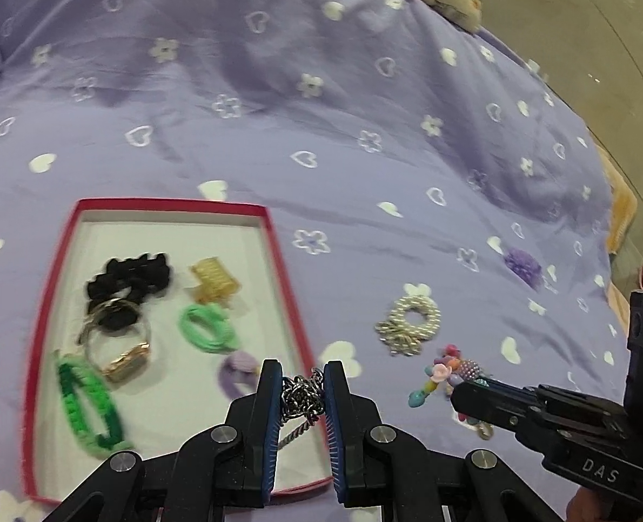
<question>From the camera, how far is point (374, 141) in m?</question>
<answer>0.553 m.</answer>
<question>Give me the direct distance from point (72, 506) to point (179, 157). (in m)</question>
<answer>0.427 m.</answer>
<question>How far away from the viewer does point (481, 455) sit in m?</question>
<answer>0.065 m.</answer>
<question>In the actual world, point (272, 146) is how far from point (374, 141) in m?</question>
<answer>0.190 m.</answer>
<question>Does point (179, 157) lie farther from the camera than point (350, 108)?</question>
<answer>No.</answer>
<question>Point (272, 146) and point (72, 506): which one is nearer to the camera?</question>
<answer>Point (72, 506).</answer>
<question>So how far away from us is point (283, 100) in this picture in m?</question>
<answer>0.488 m.</answer>
